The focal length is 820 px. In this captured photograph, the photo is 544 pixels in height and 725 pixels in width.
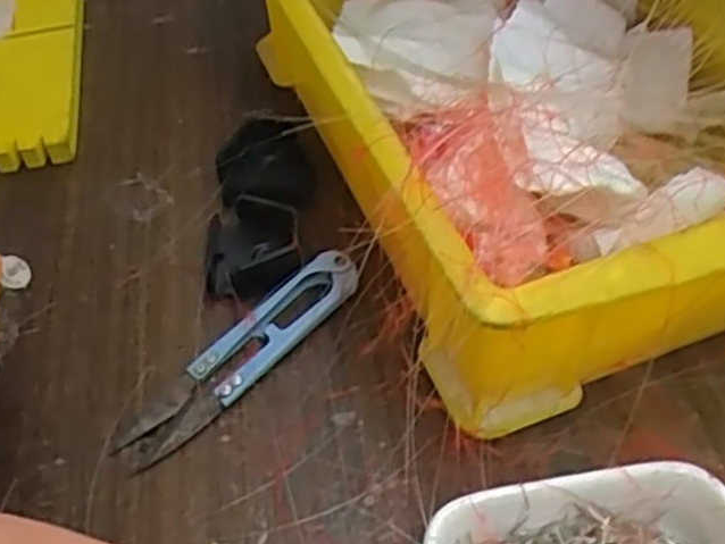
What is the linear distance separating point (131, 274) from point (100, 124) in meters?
0.104

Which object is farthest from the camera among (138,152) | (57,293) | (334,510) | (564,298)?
(138,152)

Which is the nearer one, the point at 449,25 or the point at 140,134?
the point at 449,25

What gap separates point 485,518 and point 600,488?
0.103 ft

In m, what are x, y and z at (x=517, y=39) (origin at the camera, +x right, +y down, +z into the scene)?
(0.057, -0.087, 0.301)

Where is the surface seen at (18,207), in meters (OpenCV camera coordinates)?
(-0.145, -0.027, 0.338)

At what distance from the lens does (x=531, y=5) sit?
1.029 feet

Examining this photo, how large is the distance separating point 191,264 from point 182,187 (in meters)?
0.044

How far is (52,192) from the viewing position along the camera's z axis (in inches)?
13.50

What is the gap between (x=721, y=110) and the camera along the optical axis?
323 millimetres

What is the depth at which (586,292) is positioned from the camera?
0.670ft

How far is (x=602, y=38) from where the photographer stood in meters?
0.322

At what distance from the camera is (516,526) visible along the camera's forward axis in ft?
0.732

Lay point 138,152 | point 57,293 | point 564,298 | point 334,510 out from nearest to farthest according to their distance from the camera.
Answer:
point 564,298, point 334,510, point 57,293, point 138,152

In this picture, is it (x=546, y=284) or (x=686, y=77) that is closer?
(x=546, y=284)

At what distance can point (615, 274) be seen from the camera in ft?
0.683

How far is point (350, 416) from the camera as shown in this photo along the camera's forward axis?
26.9cm

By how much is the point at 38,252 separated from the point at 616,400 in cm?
22.0

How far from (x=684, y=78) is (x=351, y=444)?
198mm

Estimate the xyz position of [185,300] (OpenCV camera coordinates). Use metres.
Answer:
(-0.065, 0.010, 0.297)

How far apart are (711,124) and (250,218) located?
0.611ft

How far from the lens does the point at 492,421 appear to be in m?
0.255

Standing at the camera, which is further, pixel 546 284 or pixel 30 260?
pixel 30 260
